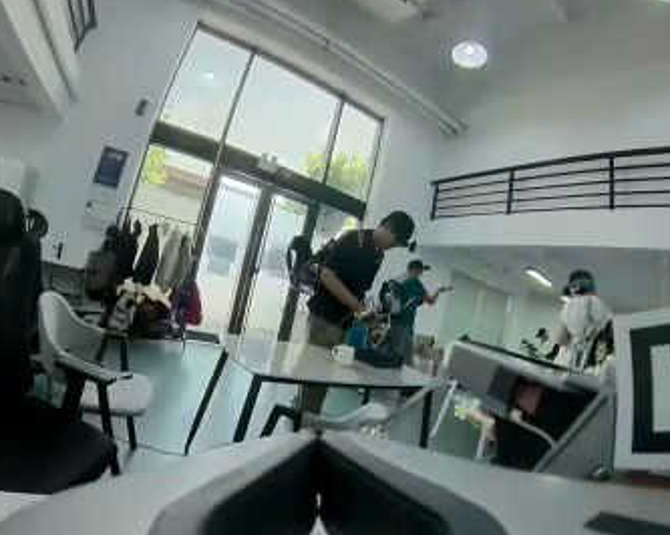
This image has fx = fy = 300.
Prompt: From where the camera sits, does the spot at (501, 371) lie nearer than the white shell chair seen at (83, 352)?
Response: Yes.

